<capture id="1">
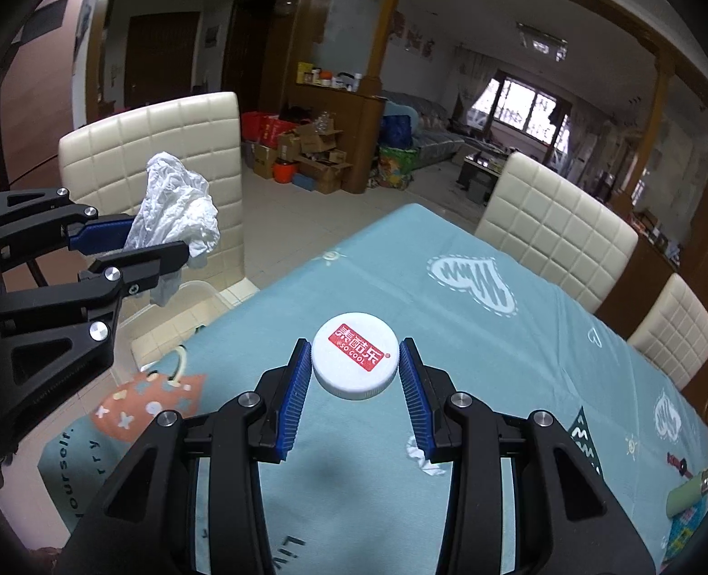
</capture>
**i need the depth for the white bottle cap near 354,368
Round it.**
The white bottle cap near 354,368 sits about 11 cm away.

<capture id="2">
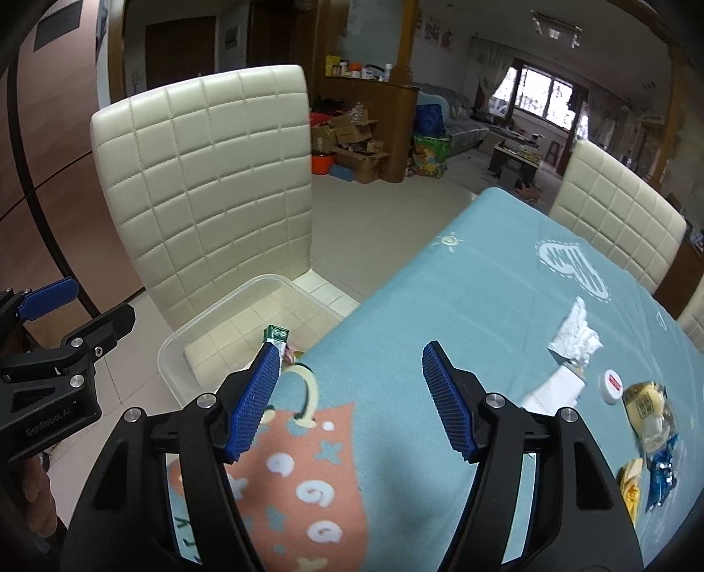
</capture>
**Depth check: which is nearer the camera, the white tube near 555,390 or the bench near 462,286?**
The white tube is in front.

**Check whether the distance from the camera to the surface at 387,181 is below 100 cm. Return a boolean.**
false

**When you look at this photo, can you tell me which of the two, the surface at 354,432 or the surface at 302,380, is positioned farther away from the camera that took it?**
That would be the surface at 302,380.

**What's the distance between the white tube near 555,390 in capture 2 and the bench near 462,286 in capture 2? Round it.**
Roughly 15 cm in a straight line.

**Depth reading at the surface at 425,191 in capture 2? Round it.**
Depth: 218 cm.

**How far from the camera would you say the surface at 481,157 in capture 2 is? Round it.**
Around 329 cm.

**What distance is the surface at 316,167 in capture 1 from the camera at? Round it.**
Roughly 210 cm.

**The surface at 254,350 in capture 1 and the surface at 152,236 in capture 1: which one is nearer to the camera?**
The surface at 152,236 in capture 1 is closer.

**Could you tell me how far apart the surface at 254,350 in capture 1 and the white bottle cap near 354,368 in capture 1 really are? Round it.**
That's roughly 19 cm.

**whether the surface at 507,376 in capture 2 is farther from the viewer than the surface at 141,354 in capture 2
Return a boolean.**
false

